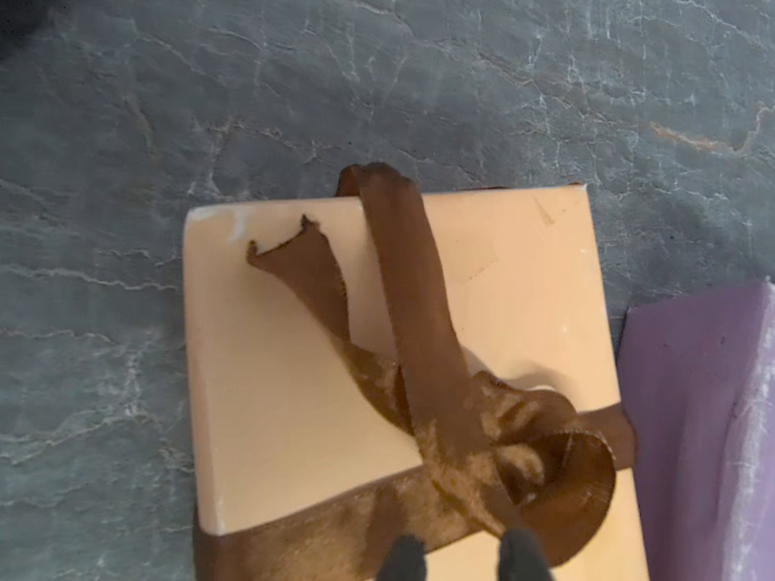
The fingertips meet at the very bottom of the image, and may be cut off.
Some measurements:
tcp to the tan-orange gift box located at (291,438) along the approach axis, how far
(in millimetres) Just the number. 37
How far are you from the brown ribbon located at (519,461)? Measure from the fingertips. (in millimetres) Just the number. 63
State the lateral offset of the tan-orange gift box with respect to the gripper tips. (in millimetres) Just the number. Count right as positive. -39
